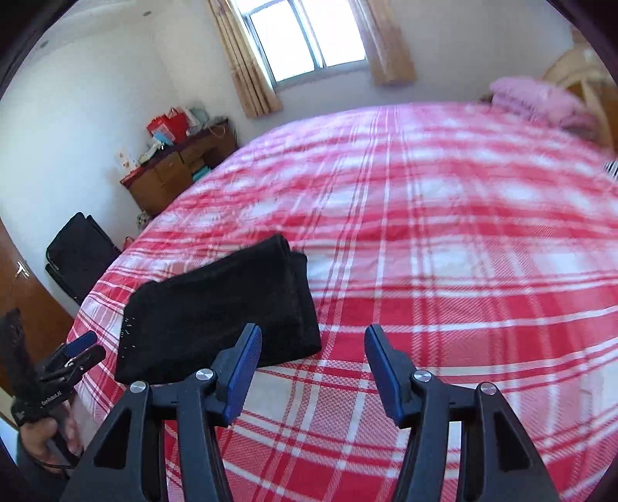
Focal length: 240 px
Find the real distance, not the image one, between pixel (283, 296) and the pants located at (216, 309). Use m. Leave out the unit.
0.079
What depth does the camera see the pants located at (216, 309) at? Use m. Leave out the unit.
0.240
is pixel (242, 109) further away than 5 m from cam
No.
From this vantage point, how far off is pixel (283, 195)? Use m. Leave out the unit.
0.463
